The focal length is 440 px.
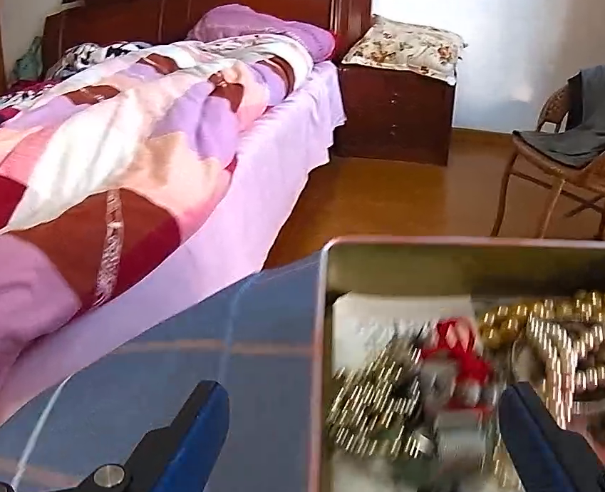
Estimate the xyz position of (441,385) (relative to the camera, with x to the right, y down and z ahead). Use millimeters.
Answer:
(53, 54, 159)

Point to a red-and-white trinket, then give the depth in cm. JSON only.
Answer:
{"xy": [453, 351], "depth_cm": 17.7}

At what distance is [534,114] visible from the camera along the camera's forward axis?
2062 millimetres

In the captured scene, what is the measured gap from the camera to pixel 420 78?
1776 mm

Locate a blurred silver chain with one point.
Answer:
[373, 406]

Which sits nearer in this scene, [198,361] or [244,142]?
[198,361]

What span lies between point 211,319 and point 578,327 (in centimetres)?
19.2

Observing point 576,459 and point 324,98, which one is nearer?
point 576,459

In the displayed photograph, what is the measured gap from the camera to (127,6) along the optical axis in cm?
206.7

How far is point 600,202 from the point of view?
131.9cm

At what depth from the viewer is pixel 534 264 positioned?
0.717ft

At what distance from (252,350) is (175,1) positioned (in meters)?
2.33

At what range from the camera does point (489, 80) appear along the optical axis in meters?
2.04

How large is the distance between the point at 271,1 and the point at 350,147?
2.741 feet

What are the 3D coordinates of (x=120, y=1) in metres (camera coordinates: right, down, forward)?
(-1.081, -1.390, 2.081)

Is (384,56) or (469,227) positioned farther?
(384,56)

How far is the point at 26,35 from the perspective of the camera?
2.43 metres

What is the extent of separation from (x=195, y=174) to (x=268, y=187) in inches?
16.96

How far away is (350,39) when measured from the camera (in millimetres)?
1885
